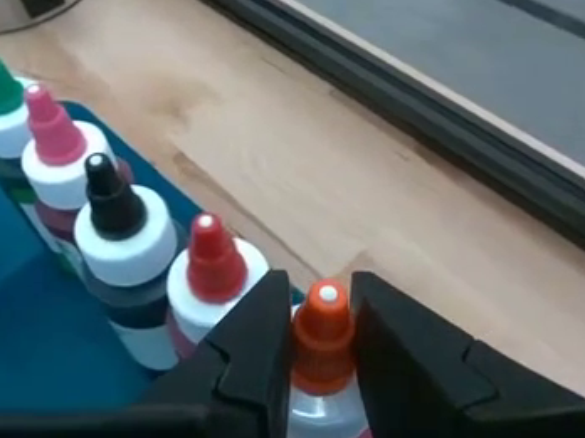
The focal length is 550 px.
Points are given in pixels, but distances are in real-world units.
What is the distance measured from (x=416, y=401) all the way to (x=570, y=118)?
5.315 ft

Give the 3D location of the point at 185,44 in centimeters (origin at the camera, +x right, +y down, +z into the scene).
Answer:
(-7.0, -11.5, 35.1)

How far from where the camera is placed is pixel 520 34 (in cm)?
169.2

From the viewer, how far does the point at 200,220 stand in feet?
0.397

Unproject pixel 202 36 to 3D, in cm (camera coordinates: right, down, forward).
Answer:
(-6.0, -12.2, 35.5)

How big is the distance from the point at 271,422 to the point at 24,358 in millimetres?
201

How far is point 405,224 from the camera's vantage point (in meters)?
0.268

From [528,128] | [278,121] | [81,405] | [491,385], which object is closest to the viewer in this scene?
[491,385]

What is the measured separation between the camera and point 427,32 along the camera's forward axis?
5.598ft

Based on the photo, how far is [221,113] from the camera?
0.314 metres

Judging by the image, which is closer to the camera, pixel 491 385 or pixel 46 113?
pixel 491 385

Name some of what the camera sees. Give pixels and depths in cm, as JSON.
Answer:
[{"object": "orange-capped food coloring bottle", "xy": [320, 371], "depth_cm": 10.0}]

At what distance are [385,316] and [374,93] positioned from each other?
0.238 m

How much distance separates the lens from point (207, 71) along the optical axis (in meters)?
0.335

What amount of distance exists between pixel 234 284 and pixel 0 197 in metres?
0.152

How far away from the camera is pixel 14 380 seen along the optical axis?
8.91 inches

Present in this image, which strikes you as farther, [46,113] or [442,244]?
[442,244]

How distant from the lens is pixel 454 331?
79mm
